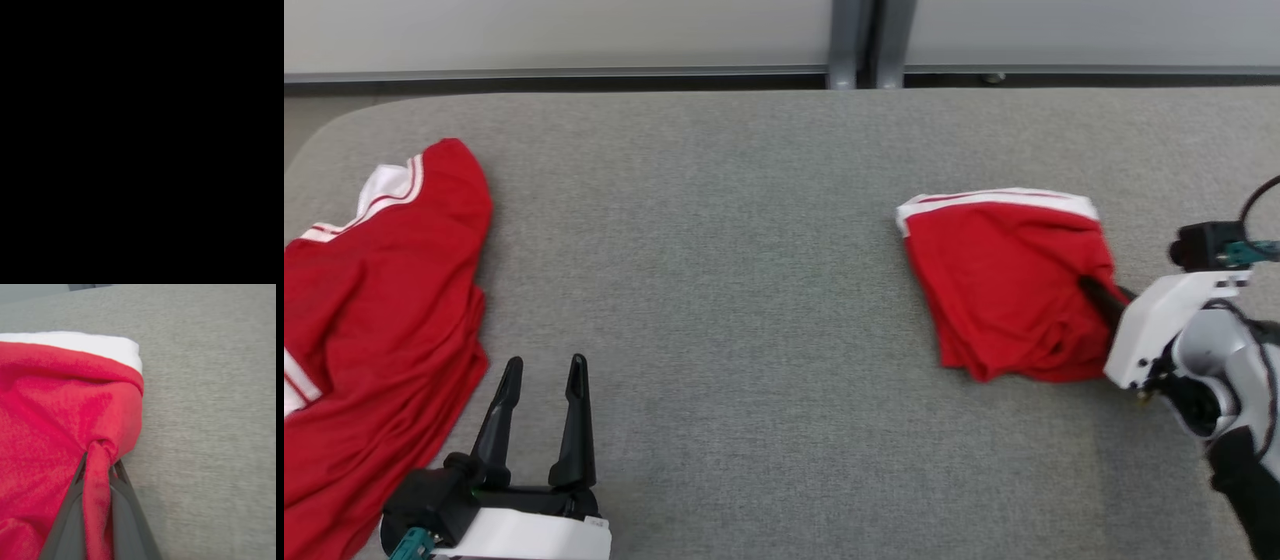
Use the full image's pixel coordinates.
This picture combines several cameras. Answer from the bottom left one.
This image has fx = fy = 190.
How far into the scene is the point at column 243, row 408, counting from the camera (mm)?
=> 125
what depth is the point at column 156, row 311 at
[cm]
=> 17.1
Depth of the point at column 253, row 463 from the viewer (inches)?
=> 4.3
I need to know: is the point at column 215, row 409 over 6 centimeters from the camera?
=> yes
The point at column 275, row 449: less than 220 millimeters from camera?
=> yes
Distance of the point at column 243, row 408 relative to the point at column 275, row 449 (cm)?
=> 2.7
